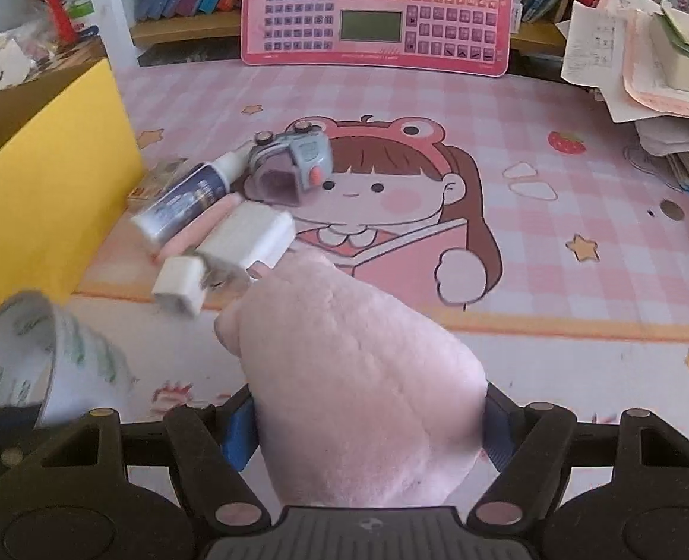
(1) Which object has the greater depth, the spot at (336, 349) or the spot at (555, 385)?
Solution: The spot at (555, 385).
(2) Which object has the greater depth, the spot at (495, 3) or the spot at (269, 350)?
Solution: The spot at (495, 3).
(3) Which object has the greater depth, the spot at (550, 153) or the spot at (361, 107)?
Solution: The spot at (361, 107).
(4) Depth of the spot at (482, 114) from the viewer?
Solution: 39.1 centimetres.
